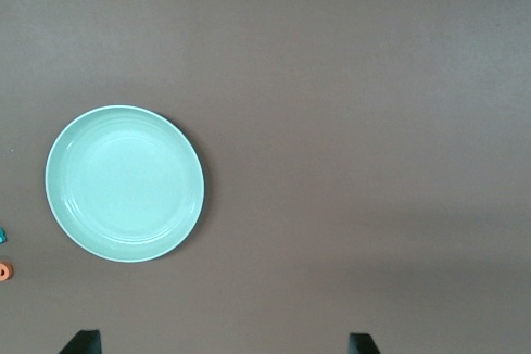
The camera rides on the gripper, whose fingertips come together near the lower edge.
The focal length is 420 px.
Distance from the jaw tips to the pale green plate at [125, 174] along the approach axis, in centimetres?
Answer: 38.4 cm along the approach axis.
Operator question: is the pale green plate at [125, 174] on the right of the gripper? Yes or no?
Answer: No
